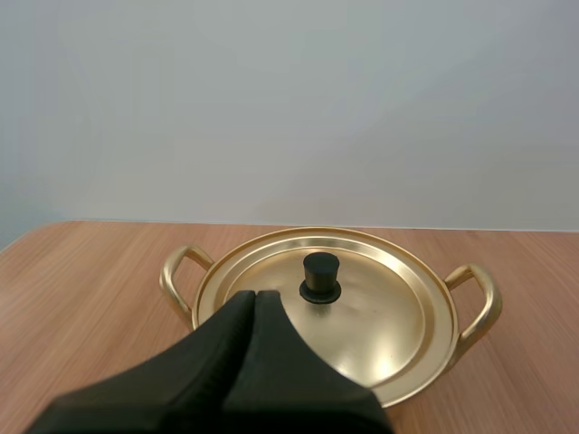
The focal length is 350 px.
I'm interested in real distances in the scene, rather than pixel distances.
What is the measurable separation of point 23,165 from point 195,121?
0.224 meters

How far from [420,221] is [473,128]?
4.91 inches

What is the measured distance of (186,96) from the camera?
365mm

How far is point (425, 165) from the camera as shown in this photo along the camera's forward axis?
40.0 cm

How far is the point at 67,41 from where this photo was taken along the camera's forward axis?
0.340 metres

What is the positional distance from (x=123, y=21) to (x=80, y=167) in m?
0.180

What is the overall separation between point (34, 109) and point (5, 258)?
16.9cm

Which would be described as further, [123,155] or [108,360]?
[123,155]

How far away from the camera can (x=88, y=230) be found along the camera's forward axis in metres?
0.440

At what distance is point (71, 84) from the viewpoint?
0.362 meters

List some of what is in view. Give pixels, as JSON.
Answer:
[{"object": "small black knob", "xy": [321, 278]}]

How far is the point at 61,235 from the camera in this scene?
16.92 inches

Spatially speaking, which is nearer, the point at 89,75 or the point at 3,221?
the point at 89,75

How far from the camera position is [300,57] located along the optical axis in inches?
13.46

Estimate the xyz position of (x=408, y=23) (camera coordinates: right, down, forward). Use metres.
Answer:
(0.104, -0.179, 0.324)

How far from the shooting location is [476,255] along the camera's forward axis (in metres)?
0.392

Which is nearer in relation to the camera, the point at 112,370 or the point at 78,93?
the point at 112,370

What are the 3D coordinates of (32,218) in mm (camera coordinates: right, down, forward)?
(-346, 3, 456)
